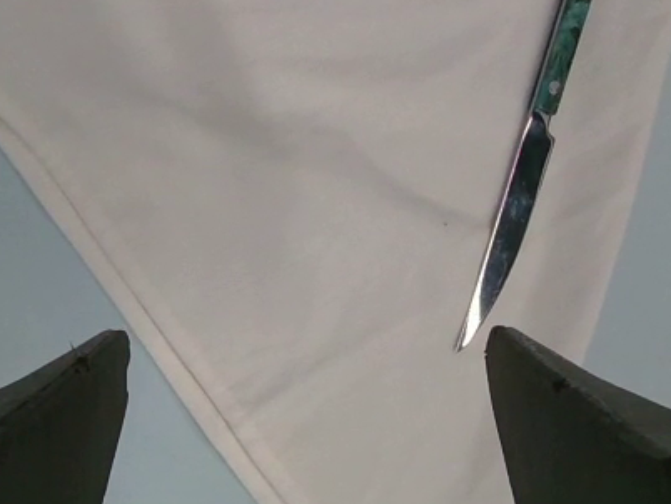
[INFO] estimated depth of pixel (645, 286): 35.2 cm.
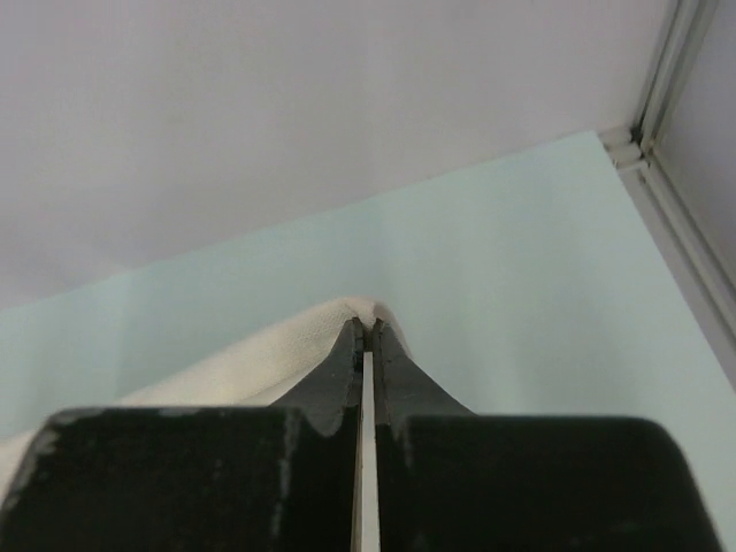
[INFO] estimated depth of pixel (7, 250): 63.7 cm.
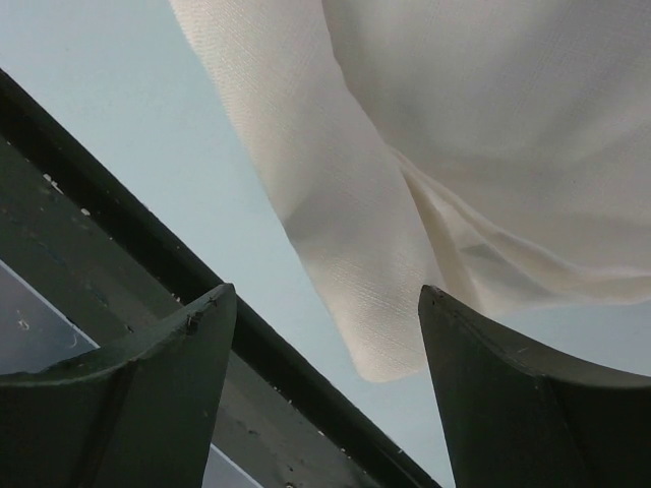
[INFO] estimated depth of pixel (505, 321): 17.6 cm.
